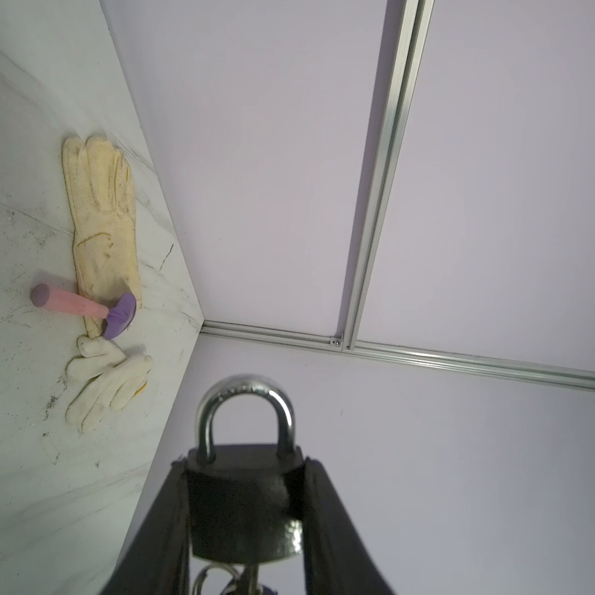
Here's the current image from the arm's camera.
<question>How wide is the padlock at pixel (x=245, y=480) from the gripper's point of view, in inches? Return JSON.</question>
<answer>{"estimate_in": 1.2}</answer>
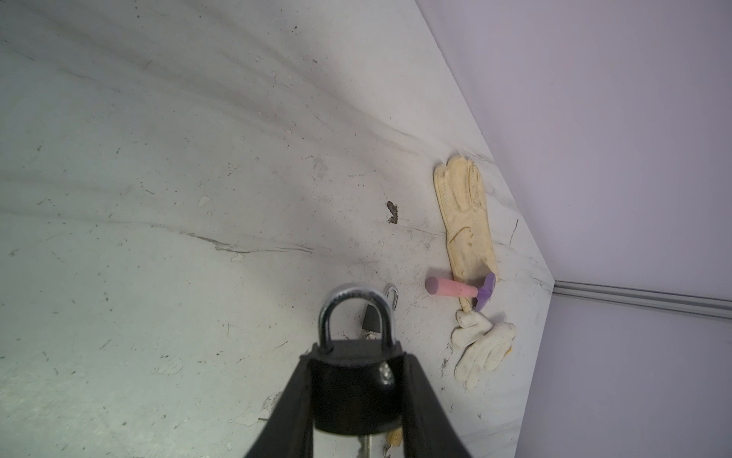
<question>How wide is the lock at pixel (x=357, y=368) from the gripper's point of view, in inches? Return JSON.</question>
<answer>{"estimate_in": 1.2}</answer>
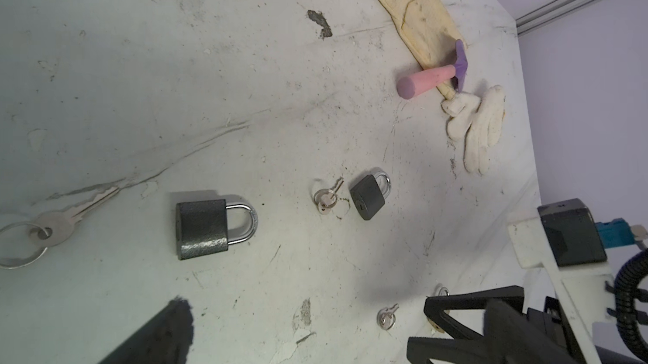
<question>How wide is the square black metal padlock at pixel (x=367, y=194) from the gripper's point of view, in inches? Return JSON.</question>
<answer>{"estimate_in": 1.3}</answer>
